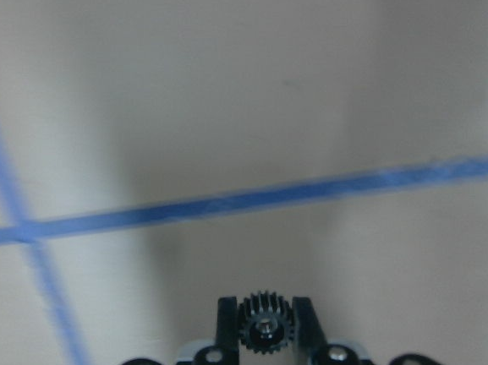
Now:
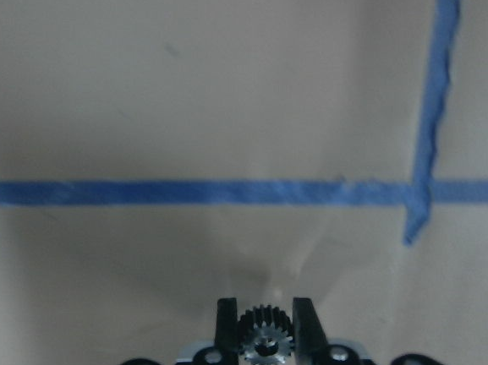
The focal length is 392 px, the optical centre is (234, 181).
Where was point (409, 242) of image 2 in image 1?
out of view
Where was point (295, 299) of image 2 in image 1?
on the gripper
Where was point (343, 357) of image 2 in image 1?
on the gripper
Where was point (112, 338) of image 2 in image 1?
hidden
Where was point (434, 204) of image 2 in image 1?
out of view
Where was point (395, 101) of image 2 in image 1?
out of view
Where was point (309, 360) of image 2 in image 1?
on the gripper
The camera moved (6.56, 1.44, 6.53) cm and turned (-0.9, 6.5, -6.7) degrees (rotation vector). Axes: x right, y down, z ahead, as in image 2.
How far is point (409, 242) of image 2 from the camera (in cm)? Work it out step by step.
Match in image 1: out of view, so can't triangulate
Depth ≈ 16.2 cm
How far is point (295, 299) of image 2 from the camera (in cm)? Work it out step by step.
Match in image 1: it moves with the camera, so can't triangulate
Depth ≈ 15.4 cm
